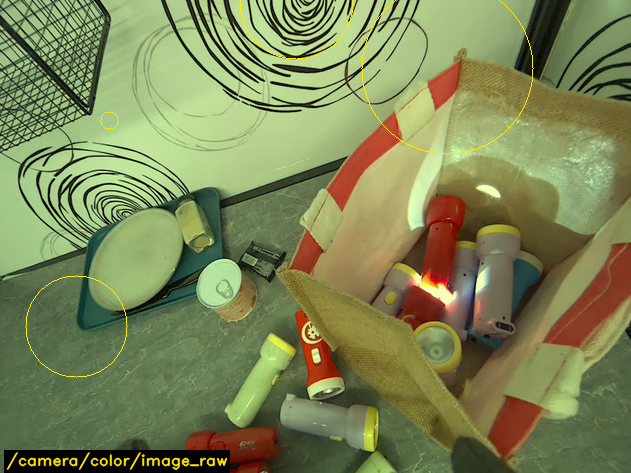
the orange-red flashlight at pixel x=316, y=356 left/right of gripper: Right.
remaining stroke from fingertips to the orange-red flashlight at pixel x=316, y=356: 26.2 cm.
